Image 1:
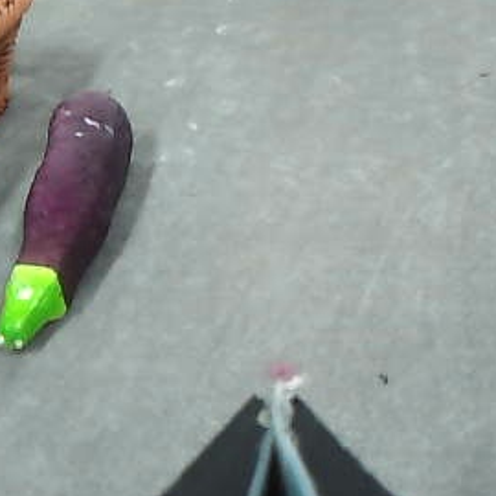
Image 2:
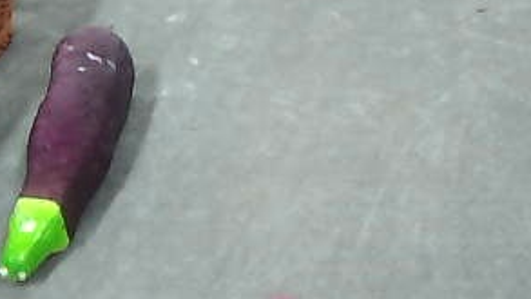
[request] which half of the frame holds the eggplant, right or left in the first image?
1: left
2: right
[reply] 1: left
